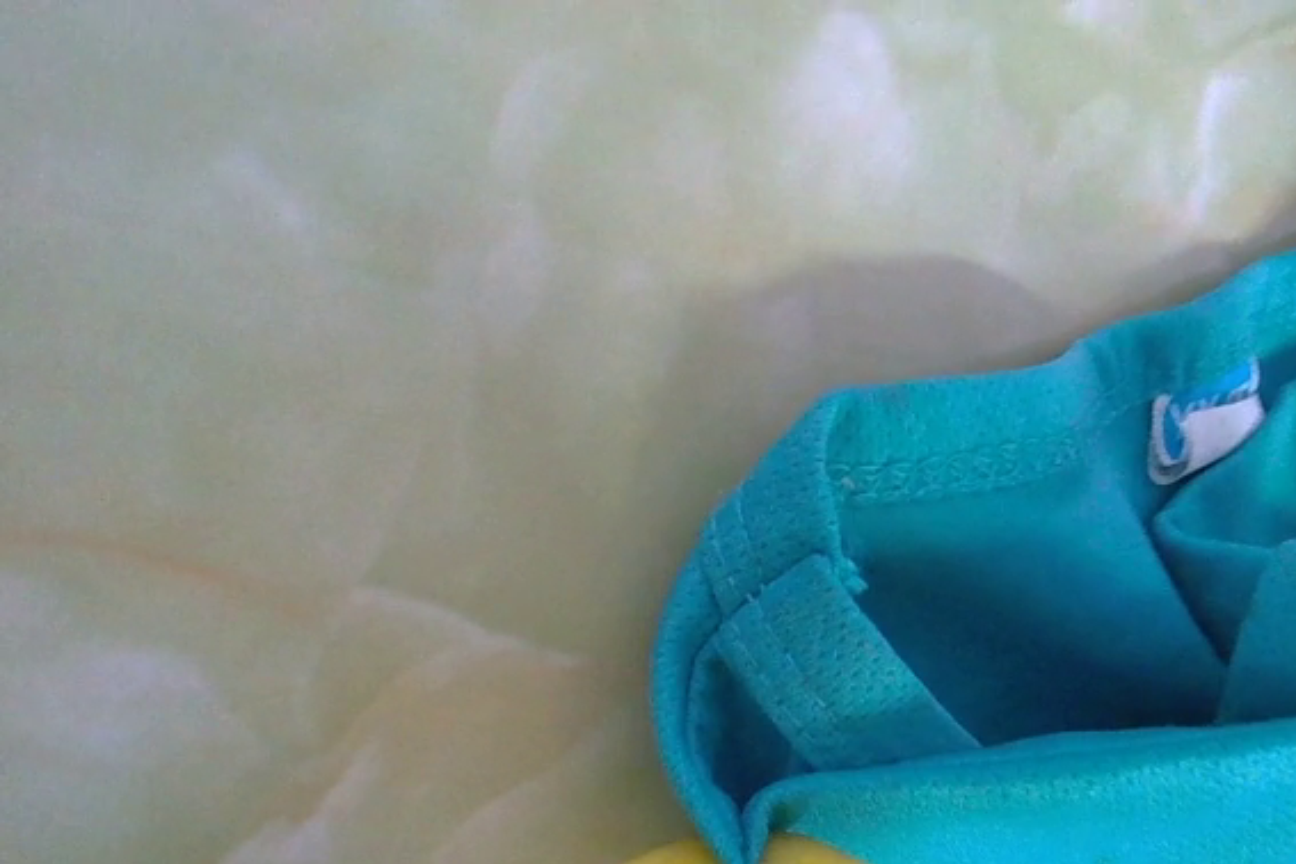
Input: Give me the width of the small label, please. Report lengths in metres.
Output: 0.010 m
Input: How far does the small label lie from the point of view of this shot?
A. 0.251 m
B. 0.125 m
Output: B. 0.125 m
